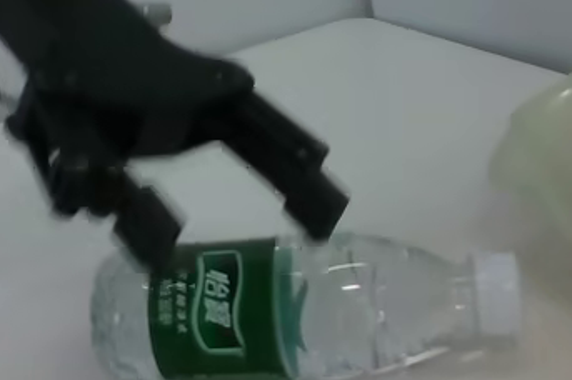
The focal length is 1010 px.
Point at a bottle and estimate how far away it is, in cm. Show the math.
Position in the image: (352, 305)
Endpoints: (91, 314), (518, 303)
Size in pixels = √((518 − 91)² + (314 − 303)²) = 427 px
True size ≈ 17.6 cm
Distance = focal length × true size / size in pixels = 1010 × 17.6 / 427 = 41.6 cm
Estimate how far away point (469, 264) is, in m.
0.414
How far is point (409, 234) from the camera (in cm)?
53.8
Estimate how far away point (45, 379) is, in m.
0.473
